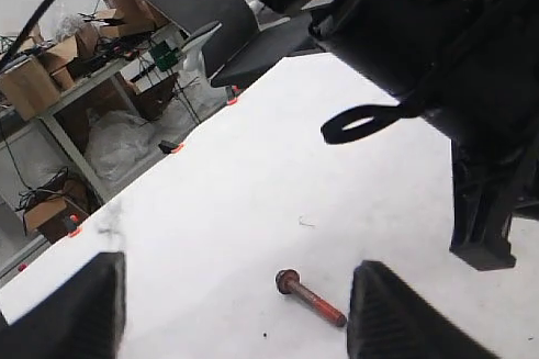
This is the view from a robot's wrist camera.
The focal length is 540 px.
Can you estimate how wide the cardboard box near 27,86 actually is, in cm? approximately 20.6 cm
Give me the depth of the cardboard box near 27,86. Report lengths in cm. approximately 246.5 cm
